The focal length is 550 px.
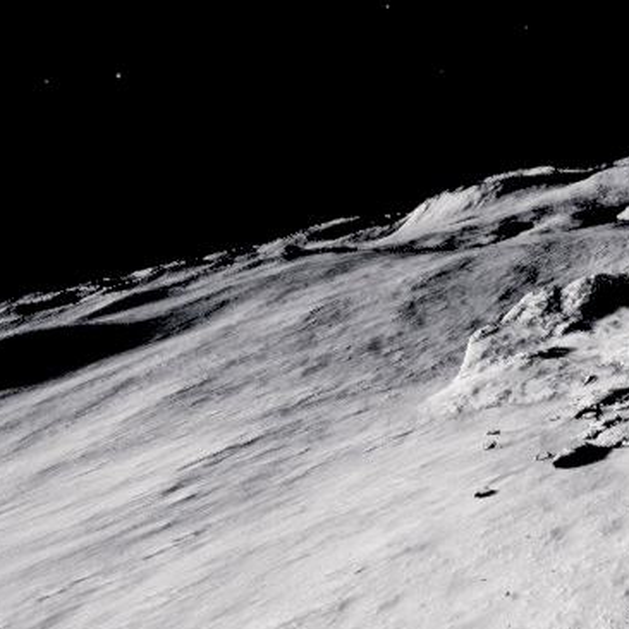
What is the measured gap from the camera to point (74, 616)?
16.3 m

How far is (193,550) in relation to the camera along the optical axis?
61.3 ft

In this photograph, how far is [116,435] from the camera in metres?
58.0

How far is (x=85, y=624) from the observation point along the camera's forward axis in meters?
15.3

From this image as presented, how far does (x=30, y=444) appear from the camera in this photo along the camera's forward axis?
71.1 metres

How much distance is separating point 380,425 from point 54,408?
230ft

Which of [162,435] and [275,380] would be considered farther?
[275,380]

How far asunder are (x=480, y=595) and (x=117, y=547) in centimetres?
1697

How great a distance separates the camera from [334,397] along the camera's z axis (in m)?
45.5

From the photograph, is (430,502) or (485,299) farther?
(485,299)

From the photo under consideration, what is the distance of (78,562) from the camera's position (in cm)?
2208

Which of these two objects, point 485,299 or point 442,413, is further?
point 485,299

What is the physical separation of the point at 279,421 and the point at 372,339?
27099mm

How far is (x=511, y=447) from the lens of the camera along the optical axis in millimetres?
18462

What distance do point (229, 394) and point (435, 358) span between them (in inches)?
870

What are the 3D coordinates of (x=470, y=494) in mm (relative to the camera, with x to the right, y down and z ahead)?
(4207, 4748, 14650)

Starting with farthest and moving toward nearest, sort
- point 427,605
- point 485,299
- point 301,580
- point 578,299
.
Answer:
1. point 485,299
2. point 578,299
3. point 301,580
4. point 427,605

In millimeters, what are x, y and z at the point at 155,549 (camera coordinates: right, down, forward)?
(-5046, 7738, 20463)

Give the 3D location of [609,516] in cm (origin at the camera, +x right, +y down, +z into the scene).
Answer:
(555, 380, 997)

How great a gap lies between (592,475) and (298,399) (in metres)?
37.1

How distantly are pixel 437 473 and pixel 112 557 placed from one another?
11.6 meters

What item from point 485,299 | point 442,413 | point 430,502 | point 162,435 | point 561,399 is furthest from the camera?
point 485,299

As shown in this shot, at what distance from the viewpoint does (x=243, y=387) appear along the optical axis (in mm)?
61508
